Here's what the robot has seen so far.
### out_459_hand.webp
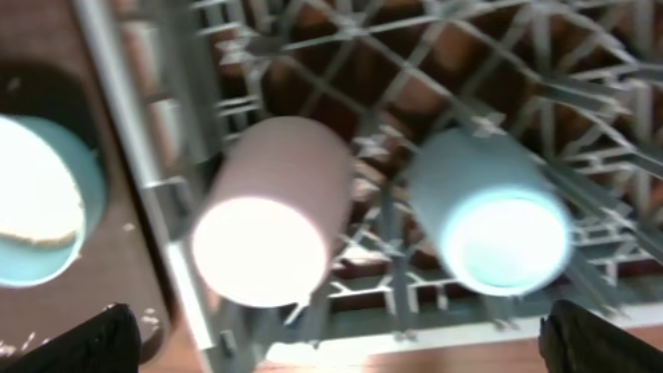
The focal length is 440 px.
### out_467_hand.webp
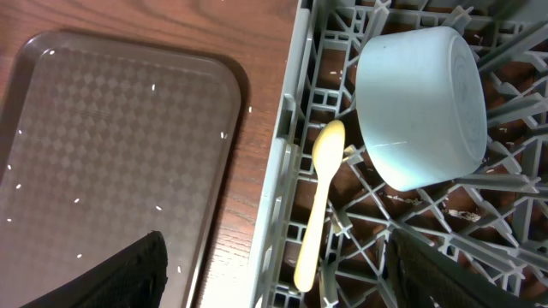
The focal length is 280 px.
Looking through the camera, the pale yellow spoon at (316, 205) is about 24.9 cm away.
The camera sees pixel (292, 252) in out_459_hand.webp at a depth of 18.0 cm.
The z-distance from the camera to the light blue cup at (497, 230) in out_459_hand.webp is 18.6 cm.
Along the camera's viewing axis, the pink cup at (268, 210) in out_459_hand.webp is 17.5 cm out.
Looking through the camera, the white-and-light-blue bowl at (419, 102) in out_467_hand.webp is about 16.1 cm away.
